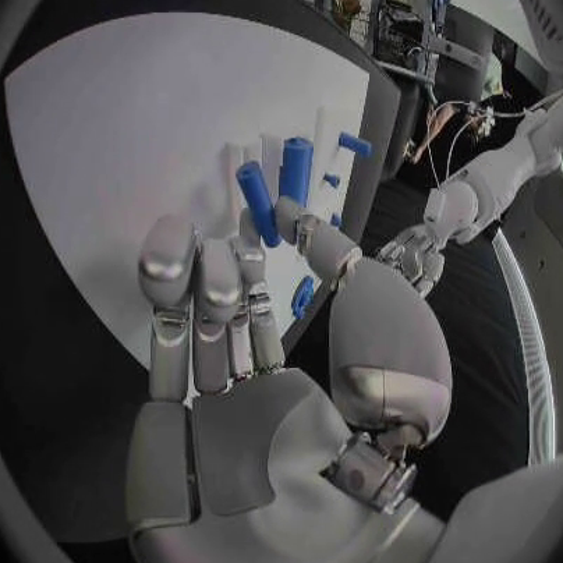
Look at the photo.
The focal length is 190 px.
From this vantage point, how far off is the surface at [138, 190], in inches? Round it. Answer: The camera is separated from the surface at [138, 190] by 3 in.
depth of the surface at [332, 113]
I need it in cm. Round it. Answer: Relative to the camera, the surface at [332, 113] sits at a depth of 18 cm.
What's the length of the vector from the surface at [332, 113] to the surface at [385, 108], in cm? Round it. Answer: distance from the surface at [332, 113] to the surface at [385, 108] is roughly 31 cm
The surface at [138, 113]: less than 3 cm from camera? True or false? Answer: False.
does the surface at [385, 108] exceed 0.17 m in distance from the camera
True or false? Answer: True.
